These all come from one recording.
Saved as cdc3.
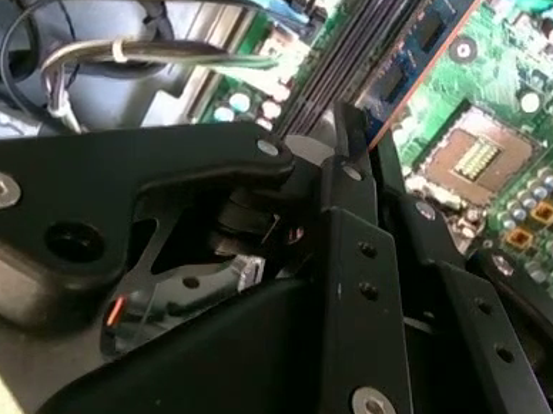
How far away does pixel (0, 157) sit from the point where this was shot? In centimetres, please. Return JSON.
{"answer_cm": 7.6}

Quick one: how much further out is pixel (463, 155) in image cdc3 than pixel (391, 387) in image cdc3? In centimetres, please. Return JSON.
{"answer_cm": 18.4}

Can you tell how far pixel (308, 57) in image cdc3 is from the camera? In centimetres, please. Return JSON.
{"answer_cm": 22.7}

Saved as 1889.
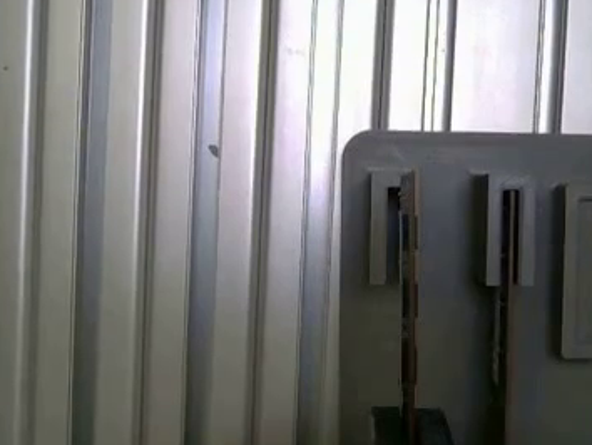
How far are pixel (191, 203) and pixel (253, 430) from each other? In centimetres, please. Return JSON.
{"answer_cm": 8.3}

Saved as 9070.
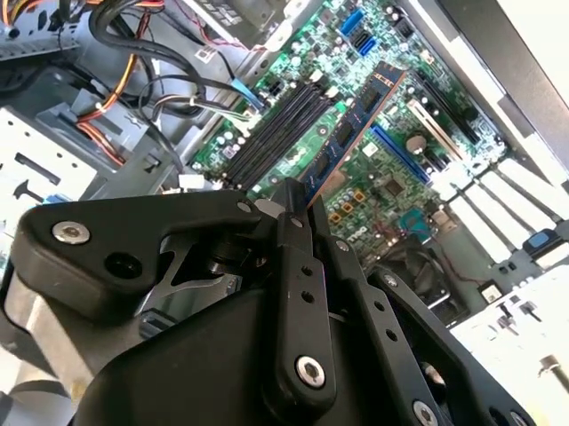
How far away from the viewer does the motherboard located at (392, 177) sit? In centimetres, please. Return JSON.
{"answer_cm": 38.4}

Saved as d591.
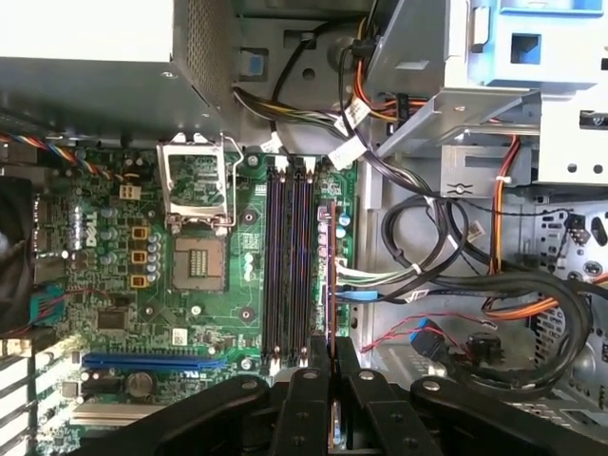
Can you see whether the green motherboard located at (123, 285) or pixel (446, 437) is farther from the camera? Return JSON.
{"answer": "green motherboard located at (123, 285)"}

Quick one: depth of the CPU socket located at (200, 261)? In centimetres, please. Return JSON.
{"answer_cm": 28.9}

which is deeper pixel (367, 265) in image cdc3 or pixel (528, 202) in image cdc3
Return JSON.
{"answer": "pixel (528, 202) in image cdc3"}

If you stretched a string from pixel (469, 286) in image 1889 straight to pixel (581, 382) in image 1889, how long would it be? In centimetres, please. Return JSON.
{"answer_cm": 5.2}

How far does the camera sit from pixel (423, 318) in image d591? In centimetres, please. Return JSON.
{"answer_cm": 27.7}

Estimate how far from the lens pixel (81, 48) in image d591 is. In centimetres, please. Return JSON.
{"answer_cm": 14.3}

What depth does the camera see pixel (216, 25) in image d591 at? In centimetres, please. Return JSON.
{"answer_cm": 21.2}

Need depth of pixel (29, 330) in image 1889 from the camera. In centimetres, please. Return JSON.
{"answer_cm": 24.2}

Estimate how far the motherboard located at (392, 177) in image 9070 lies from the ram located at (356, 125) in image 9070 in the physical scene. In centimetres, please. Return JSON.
{"answer_cm": 26.2}

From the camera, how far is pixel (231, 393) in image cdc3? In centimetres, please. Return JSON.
{"answer_cm": 6.7}

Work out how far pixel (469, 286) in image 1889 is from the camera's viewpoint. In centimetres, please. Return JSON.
{"answer_cm": 22.3}

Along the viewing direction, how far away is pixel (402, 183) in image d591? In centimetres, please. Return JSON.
{"answer_cm": 25.1}

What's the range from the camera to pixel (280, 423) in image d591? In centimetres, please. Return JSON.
{"answer_cm": 8.6}

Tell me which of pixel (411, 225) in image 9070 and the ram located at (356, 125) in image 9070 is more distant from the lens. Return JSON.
{"answer": "pixel (411, 225) in image 9070"}

